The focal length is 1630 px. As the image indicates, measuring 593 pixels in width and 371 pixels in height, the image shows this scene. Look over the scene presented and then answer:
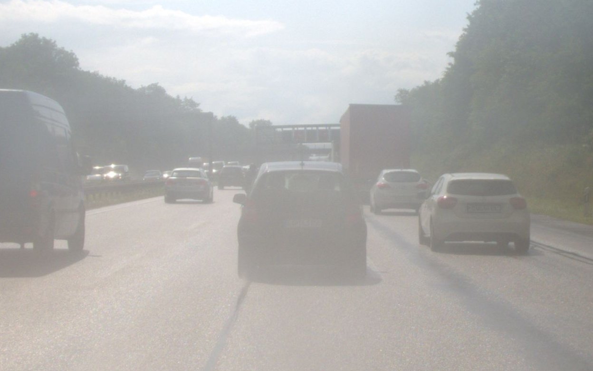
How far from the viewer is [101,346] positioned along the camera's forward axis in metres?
13.4

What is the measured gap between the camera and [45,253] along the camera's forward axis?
2432cm

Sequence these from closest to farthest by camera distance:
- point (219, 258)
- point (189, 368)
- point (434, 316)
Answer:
point (189, 368) → point (434, 316) → point (219, 258)

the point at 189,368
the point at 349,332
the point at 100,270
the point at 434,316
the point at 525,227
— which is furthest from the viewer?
the point at 525,227

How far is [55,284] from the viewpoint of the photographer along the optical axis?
794 inches

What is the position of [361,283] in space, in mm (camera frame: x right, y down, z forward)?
(824, 1226, 20614)

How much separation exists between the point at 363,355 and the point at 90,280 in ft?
28.1

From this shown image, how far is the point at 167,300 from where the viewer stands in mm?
17850

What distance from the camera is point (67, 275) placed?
71.2ft

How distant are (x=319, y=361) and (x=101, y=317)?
379 centimetres

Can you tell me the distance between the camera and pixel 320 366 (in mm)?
12296

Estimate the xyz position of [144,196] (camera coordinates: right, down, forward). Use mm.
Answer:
(-6618, 466, 70873)

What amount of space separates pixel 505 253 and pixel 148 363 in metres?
16.4

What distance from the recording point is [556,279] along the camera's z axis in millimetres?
21529

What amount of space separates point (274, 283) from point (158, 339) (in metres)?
6.49

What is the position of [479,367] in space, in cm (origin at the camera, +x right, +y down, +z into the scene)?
(138, 136, 1227)

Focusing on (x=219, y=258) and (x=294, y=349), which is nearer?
(x=294, y=349)

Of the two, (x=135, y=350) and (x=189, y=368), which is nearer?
(x=189, y=368)

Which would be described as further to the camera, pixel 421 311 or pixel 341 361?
pixel 421 311

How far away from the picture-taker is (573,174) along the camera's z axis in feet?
247

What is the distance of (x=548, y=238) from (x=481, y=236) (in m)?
1.20

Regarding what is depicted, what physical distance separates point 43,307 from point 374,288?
4.45 m

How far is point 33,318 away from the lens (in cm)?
1560
